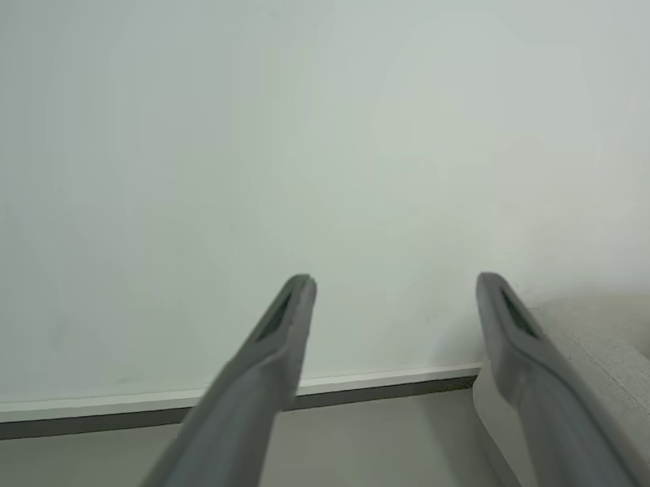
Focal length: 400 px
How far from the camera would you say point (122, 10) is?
Around 41.8 cm.

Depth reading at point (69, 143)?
Around 46.6 cm.

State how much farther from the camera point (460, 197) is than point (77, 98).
Around 16.0 cm.

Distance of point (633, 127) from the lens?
Around 60.9 cm.

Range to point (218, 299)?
Around 60.1 cm.

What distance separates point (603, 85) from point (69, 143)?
Around 72.3 cm.

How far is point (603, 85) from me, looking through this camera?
Around 56.1 cm.

